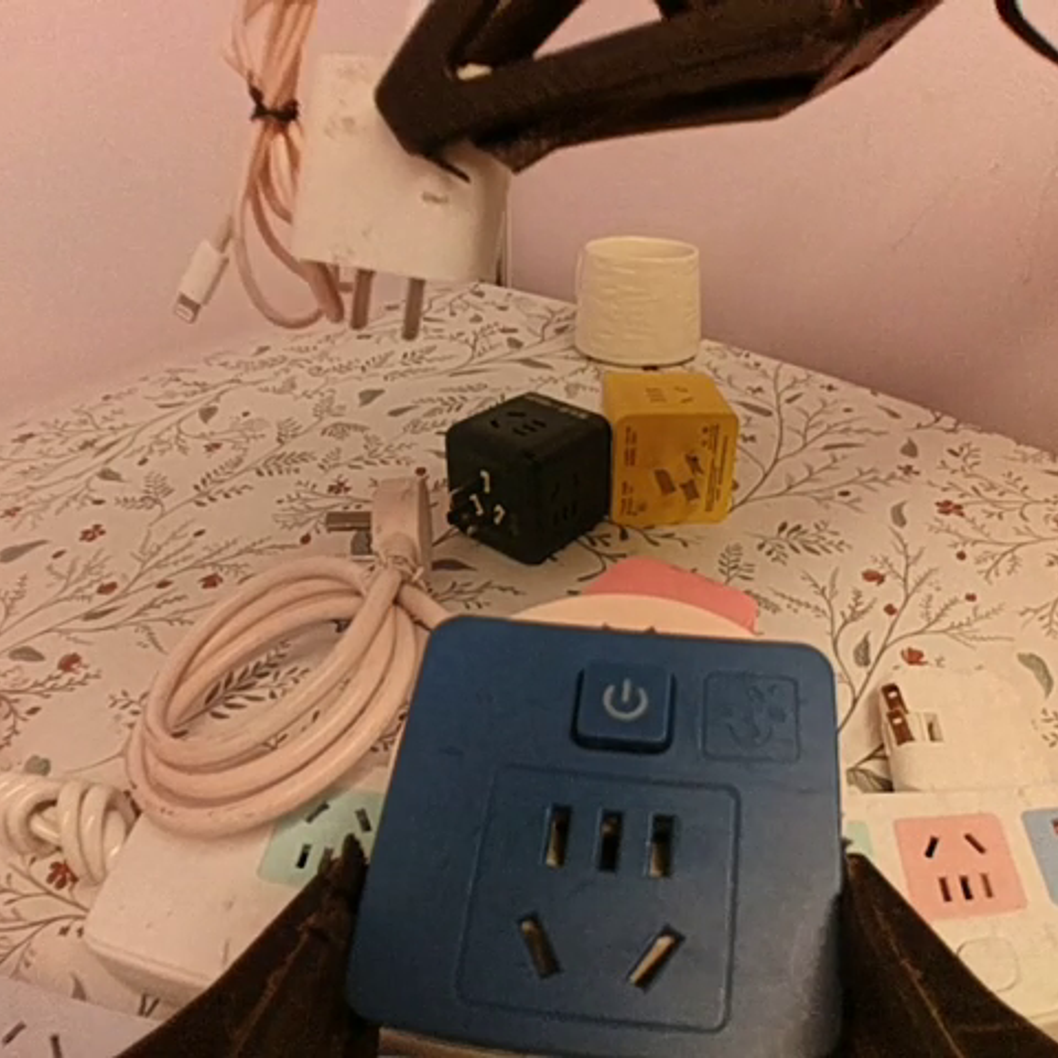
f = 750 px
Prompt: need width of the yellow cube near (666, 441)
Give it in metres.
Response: Around 0.060 metres.

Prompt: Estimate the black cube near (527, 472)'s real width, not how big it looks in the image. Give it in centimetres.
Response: Around 7.4 centimetres.

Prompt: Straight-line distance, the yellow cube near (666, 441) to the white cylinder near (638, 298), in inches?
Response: Around 8.8 inches.

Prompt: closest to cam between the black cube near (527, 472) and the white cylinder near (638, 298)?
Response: The black cube.

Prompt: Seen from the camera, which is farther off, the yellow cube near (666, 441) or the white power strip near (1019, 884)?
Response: The yellow cube.

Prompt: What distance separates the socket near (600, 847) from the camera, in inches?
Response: Around 3.3 inches.

